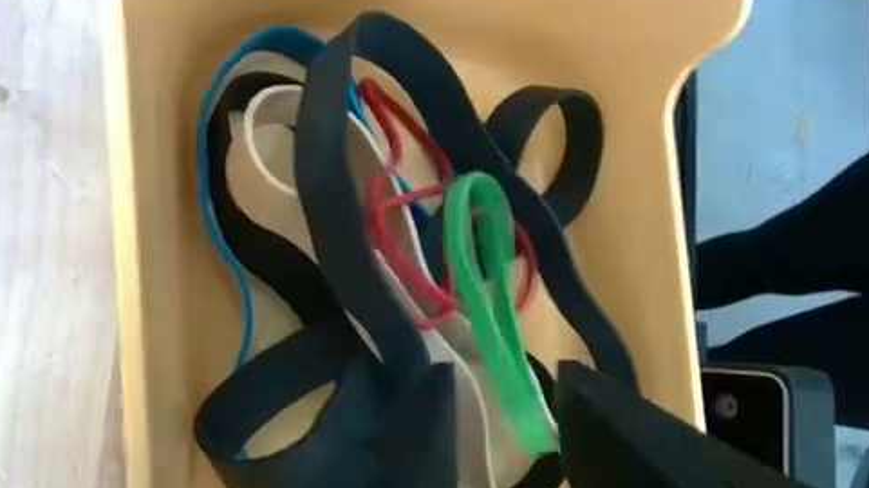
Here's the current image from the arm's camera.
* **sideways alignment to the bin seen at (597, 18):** Right 3.1 centimetres.
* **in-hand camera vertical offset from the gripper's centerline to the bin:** Up 6.7 centimetres.
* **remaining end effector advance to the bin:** 8.0 centimetres.
